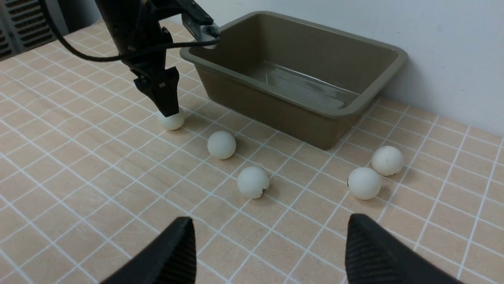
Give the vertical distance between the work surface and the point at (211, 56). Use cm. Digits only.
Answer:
5.8
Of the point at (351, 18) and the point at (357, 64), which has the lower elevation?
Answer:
point at (357, 64)
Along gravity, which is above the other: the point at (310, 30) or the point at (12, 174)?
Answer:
point at (310, 30)
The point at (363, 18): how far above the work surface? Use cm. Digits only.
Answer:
11.7
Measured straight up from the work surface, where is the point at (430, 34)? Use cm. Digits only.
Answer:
11.9
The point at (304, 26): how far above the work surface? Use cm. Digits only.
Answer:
8.6
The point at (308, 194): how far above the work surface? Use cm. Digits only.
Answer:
0.0
